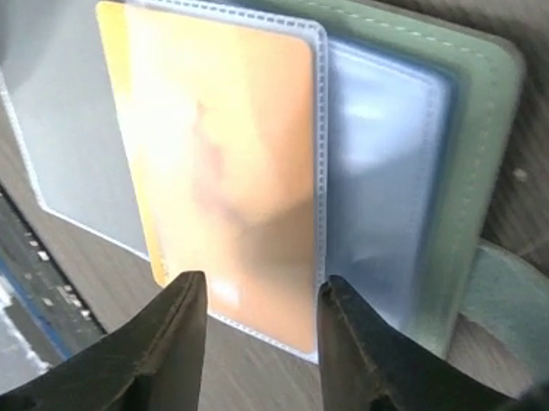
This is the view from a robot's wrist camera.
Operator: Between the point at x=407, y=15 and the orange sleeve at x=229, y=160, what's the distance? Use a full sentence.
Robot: As the crow flies, the point at x=407, y=15 to the orange sleeve at x=229, y=160 is 2.0 in.
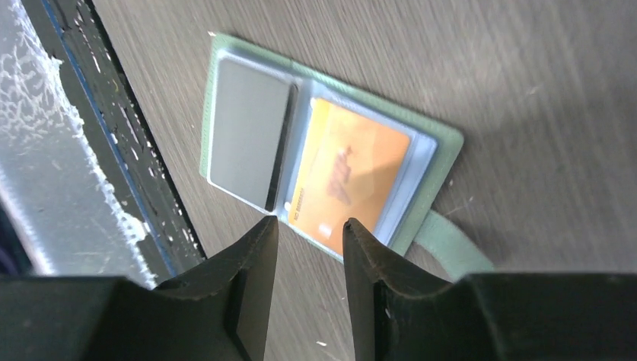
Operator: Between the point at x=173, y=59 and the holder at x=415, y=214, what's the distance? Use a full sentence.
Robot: As the crow flies, the point at x=173, y=59 to the holder at x=415, y=214 is 8.0 in.
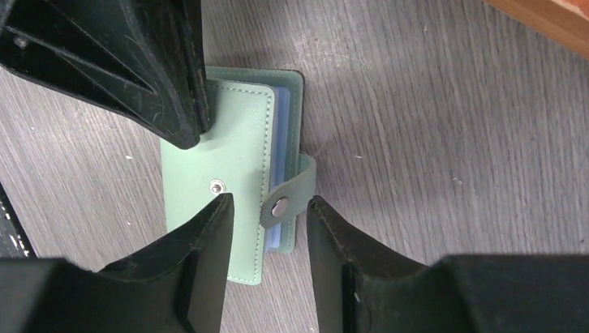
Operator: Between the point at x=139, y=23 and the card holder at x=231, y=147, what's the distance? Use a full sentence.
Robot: As the crow flies, the point at x=139, y=23 to the card holder at x=231, y=147 is 3.1 in.
